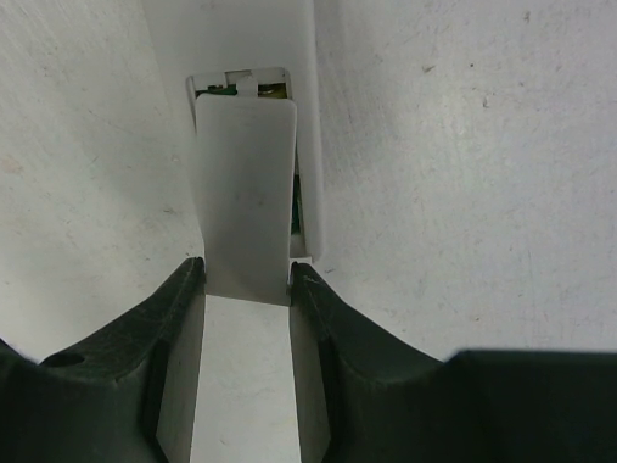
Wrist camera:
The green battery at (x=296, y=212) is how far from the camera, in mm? 130
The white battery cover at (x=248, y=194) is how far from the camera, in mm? 123
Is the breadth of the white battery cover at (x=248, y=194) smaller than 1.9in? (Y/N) Y.
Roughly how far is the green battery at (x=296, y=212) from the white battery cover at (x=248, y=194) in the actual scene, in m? 0.015
